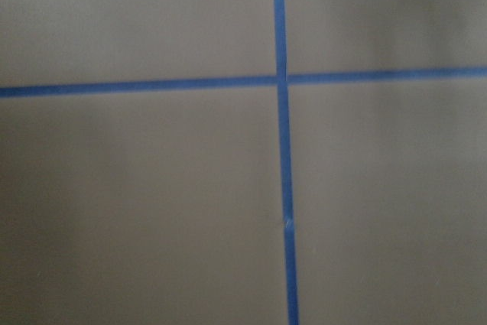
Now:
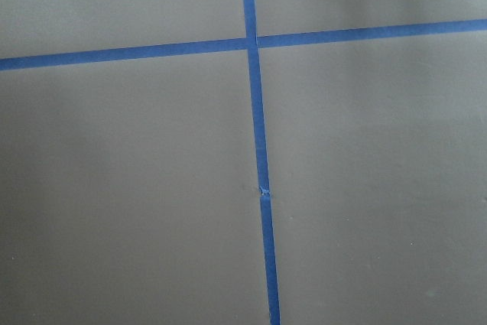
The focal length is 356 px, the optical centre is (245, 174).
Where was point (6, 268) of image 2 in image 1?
[45, 245]
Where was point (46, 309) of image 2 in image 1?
[83, 286]
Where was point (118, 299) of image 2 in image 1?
[153, 277]
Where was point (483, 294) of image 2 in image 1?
out of view
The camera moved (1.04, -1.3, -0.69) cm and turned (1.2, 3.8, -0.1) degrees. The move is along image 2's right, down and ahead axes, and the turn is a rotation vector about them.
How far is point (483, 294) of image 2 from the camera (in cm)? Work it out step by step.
Match in image 1: out of view, so can't triangulate
Estimated depth ≈ 34.1 cm
